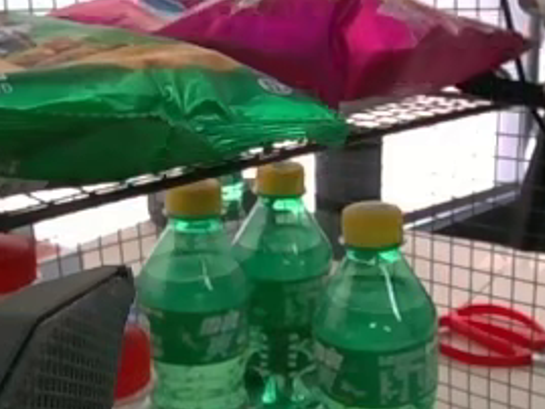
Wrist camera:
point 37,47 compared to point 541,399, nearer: Point 37,47
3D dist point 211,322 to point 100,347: 0.317 m
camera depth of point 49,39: 0.256 m
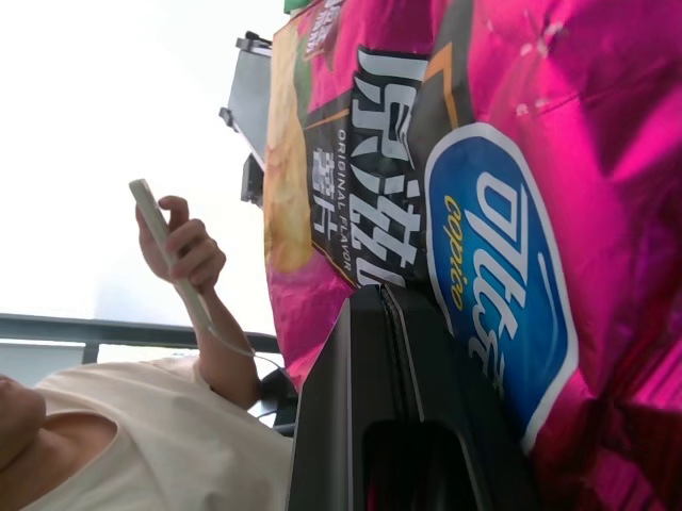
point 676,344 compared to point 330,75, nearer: Point 676,344
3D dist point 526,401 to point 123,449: 0.484 m
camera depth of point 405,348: 0.071 m
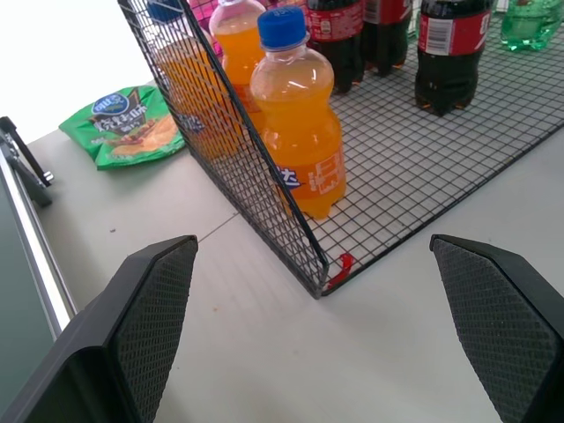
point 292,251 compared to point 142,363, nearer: Point 142,363
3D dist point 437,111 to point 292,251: 0.236 m
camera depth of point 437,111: 0.359 m
